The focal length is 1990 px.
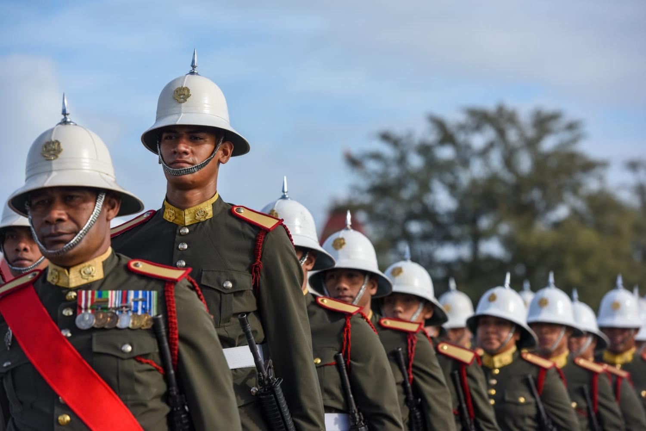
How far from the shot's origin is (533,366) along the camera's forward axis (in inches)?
829

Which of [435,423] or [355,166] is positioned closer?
[435,423]

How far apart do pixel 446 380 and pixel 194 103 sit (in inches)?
315

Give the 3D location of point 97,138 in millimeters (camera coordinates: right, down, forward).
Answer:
(-963, -328, 8508)

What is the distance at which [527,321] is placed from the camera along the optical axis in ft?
86.3

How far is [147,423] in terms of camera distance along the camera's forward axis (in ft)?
26.4

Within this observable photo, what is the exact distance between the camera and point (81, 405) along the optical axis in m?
7.86

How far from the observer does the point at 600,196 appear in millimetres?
73812

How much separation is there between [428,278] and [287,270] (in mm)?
9590

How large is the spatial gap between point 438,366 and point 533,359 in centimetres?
462

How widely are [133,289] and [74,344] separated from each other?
1.41ft

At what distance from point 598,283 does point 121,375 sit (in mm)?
59927

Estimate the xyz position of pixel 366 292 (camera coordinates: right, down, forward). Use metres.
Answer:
(0.37, 0.65, 16.64)

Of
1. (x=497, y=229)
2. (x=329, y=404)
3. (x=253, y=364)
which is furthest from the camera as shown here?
(x=497, y=229)

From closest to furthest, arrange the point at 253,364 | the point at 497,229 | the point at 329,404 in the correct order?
the point at 253,364 < the point at 329,404 < the point at 497,229

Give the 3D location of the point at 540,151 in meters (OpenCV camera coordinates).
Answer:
(8.22, -2.43, 75.25)

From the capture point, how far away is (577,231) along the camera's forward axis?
224ft

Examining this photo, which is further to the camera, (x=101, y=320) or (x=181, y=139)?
(x=181, y=139)

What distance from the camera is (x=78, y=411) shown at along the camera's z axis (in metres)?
7.86

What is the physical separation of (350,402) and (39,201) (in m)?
5.82

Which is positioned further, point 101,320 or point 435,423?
point 435,423

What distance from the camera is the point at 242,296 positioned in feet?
34.4

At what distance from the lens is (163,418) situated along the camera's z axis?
816 cm
